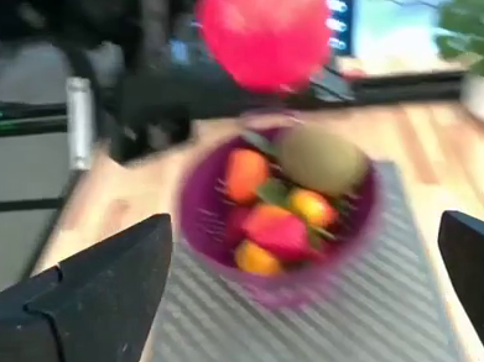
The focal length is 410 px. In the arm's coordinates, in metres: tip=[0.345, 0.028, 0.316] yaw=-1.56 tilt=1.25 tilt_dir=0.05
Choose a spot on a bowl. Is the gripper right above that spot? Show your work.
Bowl: at (280, 282)
Spot straight below the gripper: below the picture
Error right in the picture ≈ -0.026 m
Error up in the picture ≈ 0.070 m
Picture right, in the arm's axes = (cos(yaw), sin(yaw)) = (cos(-1.56), sin(-1.56)) = (0.011, -1.000)
Picture up, in the arm's axes = (-sin(yaw), cos(yaw)) = (1.000, 0.011)
Move = error right × picture right + error up × picture up = -0.026 × (0.011, -1.000) + 0.070 × (1.000, 0.011) = (0.070, 0.027) m
Goal = tip + move = (0.345, 0.028) + (0.070, 0.027) = (0.415, 0.055) m
Length of the move = √(0.070² + 0.027²) = 0.075 m
Lined up (within 0.02 m)? 0.075 ≥ 0.02, so no
